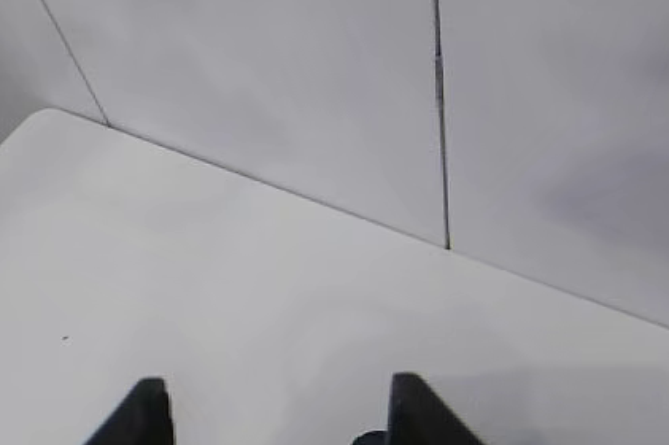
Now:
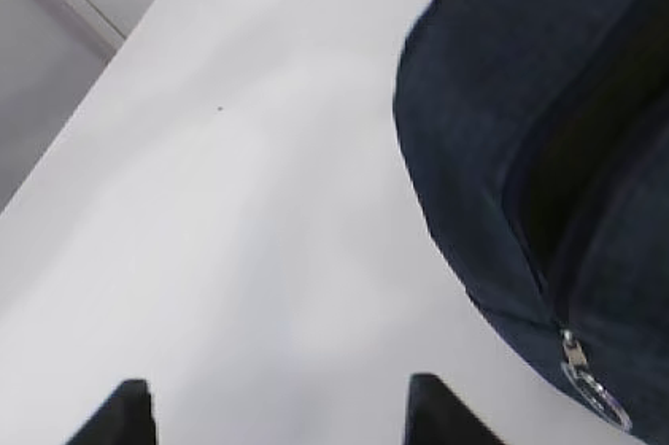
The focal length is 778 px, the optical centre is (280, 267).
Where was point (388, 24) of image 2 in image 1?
[280, 185]
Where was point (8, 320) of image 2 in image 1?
out of view
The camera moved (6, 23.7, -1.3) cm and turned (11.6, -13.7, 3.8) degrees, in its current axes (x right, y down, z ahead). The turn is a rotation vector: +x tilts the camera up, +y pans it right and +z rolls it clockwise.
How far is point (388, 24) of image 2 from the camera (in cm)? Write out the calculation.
In image 1: (280, 185)
Lens distortion: small
Without the rotation = (280, 185) rotated by (-11.6, 13.7, -3.8) degrees = (470, 337)
Disparity in y = 337 - 24 = 313 px
Pixels from centre = 337 - 267 = 70 px
Depth = (focal length * move down - pixels from centre * move ahead) / disparity = (778 * 23.7 - 70 * (-1.3)) / 313 = (18438.6 - (-91)) / 313 = 18529.6 / 313 = 59.2 cm
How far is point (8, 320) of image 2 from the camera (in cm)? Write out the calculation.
In image 1: out of view, so can't triangulate
Estimated depth ≈ 69.1 cm
